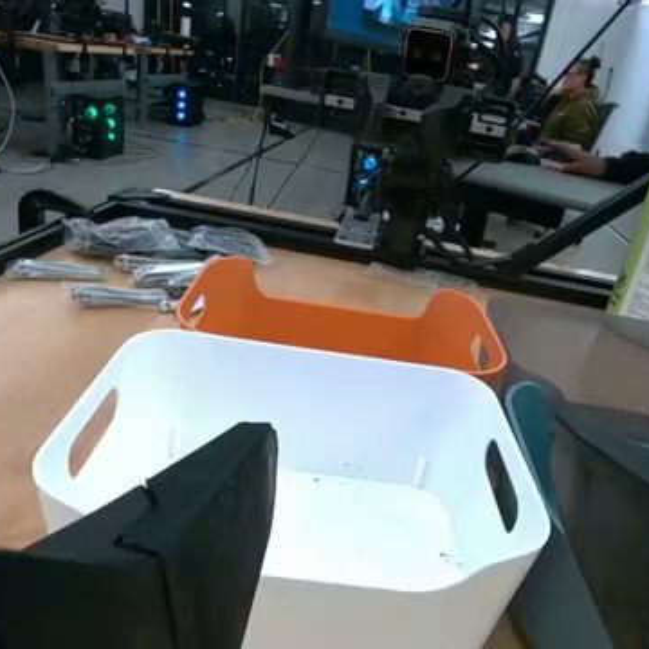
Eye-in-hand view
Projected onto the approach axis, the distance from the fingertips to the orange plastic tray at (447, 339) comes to 32.8 cm.
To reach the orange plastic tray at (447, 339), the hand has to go right.
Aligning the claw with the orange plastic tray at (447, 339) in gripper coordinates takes 5.8 cm right and 10.5 cm down.
